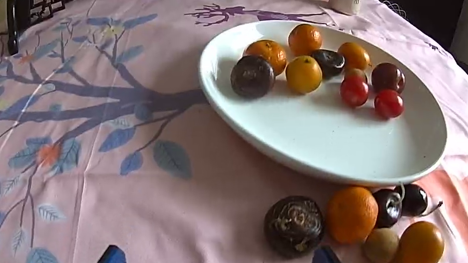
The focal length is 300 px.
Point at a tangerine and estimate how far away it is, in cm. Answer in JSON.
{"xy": [304, 39], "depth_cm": 30.3}
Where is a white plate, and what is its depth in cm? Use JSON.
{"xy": [315, 134], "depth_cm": 24.4}
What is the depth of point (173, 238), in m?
0.187
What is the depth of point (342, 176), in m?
0.180
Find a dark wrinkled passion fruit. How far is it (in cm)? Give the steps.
Location: (293, 224)
Endpoints: (281, 199), (307, 252)
Apparent size = √((307 - 281)² + (252 - 199)²) = 59 px
Real size ≈ 3.7 cm
Distance from the camera = focal length × real size / apparent size = 300 × 3.7 / 59 = 18.8 cm
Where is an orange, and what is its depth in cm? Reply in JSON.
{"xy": [352, 208], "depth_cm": 17.1}
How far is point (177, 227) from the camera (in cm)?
19.2
